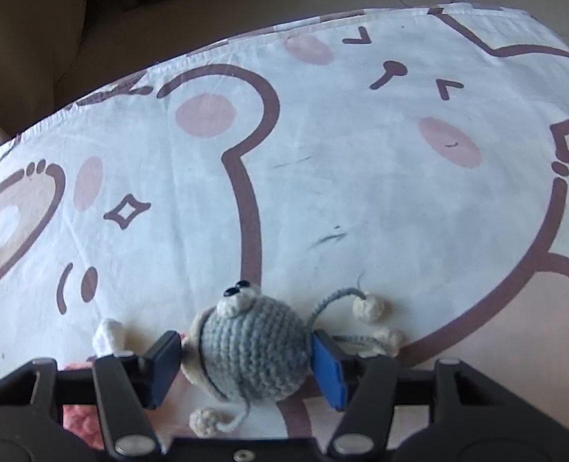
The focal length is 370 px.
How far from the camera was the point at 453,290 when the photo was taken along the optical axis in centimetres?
17.4

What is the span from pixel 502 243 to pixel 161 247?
0.647 feet

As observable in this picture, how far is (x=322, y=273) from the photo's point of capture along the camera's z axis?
0.190 m

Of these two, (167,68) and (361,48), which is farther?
(167,68)

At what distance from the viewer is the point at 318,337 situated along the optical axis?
4.98 inches

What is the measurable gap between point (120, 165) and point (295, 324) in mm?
191

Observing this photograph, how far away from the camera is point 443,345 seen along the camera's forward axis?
6.38 inches

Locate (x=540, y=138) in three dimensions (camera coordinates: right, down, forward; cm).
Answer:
(17.7, -6.5, 20.5)

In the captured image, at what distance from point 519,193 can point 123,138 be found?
0.280 m

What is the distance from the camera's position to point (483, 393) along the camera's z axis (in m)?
0.072

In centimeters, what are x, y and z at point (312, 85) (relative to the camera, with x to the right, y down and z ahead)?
(2.2, -10.5, 25.5)

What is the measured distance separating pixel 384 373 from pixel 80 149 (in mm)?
285

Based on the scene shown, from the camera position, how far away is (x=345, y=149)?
225 mm

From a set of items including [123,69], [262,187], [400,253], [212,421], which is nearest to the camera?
[212,421]

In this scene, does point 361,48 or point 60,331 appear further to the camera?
point 361,48

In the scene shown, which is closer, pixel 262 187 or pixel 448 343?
pixel 448 343

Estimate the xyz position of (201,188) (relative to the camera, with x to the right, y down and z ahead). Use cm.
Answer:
(-5.2, -2.7, 23.0)

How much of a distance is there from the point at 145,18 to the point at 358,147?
2.457ft

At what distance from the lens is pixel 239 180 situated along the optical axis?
0.228 m

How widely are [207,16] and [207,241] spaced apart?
0.636m

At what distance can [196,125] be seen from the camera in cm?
25.6

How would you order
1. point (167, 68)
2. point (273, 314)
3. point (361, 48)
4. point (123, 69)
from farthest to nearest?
point (123, 69)
point (167, 68)
point (361, 48)
point (273, 314)

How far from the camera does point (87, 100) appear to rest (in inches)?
11.70
